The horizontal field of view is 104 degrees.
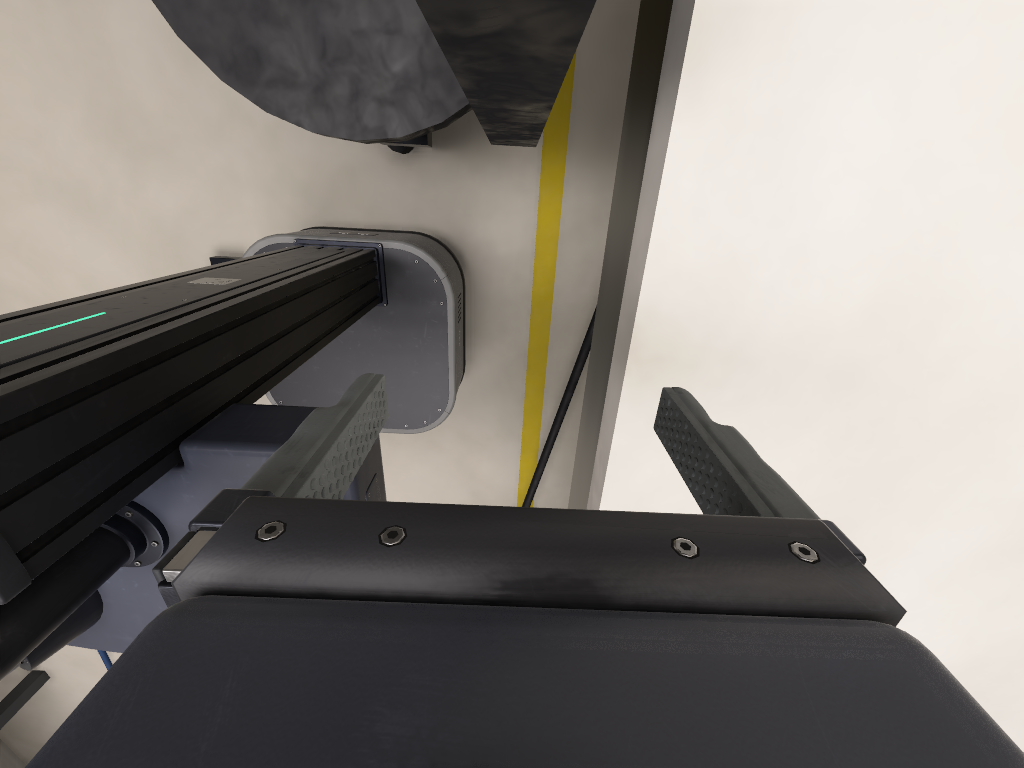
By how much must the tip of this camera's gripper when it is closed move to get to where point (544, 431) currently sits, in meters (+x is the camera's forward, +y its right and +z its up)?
(1.150, 0.103, -0.150)

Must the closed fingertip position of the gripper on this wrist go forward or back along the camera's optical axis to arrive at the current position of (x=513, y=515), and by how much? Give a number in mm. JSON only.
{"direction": "back", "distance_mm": 90}

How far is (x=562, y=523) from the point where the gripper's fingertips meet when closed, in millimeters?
93

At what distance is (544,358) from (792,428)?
90.2 cm

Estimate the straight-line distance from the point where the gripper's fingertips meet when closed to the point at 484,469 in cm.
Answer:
125.8

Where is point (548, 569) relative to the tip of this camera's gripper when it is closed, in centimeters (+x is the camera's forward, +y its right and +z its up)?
(-10.0, 0.1, -2.2)

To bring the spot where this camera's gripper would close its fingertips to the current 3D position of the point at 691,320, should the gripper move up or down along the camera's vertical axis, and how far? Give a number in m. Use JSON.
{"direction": "up", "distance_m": 0.051}

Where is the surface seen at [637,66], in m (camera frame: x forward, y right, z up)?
(0.368, 0.116, 0.294)

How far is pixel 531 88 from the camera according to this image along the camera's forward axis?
238 millimetres

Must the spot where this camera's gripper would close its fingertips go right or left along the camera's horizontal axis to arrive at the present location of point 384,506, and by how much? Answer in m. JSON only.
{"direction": "left", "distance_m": 0.028}

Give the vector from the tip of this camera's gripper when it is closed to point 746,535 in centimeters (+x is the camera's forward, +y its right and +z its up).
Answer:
(-9.2, 3.8, -2.0)

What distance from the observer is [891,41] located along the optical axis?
20.8 centimetres

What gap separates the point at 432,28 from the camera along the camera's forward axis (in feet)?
0.52

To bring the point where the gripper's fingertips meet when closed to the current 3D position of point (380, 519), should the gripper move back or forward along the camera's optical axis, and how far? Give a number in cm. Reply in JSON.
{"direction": "back", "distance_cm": 9.2}

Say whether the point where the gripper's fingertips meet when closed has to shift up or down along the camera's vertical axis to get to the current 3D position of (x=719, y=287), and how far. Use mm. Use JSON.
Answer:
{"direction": "up", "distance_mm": 72}

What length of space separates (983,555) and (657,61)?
52.6 cm

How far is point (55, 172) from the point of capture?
3.278 feet

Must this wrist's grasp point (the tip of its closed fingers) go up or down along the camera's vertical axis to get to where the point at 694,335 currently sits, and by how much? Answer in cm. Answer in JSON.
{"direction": "up", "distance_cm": 4.1}

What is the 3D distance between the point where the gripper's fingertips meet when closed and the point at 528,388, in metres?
1.08

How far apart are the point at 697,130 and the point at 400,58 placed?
42.9 centimetres
